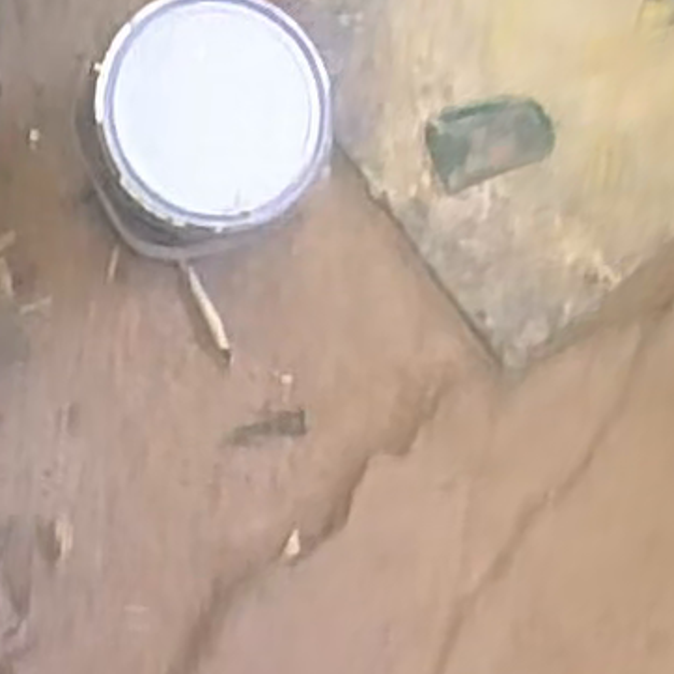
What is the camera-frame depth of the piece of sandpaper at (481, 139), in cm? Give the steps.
Edges: (429, 160), (549, 115)
Actual size across the line of sight ≈ 10.0 cm
Apparent size = sqrt((549 - 429)^2 + (160 - 115)^2) = 128 px
Focal length ≈ 1340 px
Distance = focal length * actual size / apparent size = 1340 * 10.0 / 128 = 104.7 cm
